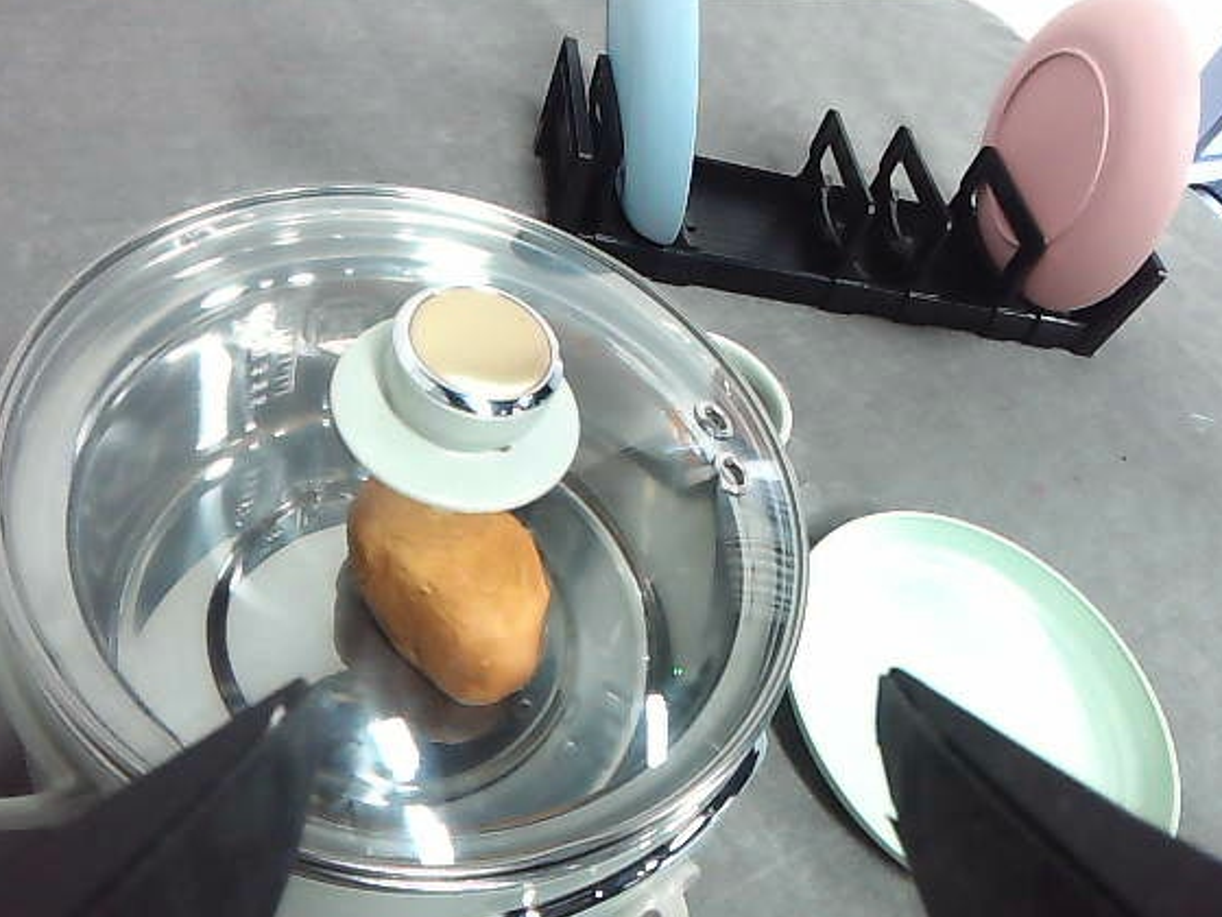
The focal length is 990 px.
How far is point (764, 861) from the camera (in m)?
0.41
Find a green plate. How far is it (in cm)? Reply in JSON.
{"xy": [978, 662], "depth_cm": 51.1}
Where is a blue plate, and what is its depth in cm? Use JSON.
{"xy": [651, 81], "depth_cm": 48.8}
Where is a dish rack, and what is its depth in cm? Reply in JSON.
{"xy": [847, 225], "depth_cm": 65.3}
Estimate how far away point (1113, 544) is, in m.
0.60
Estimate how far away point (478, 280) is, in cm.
37.8
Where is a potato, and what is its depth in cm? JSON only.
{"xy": [457, 597], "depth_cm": 32.6}
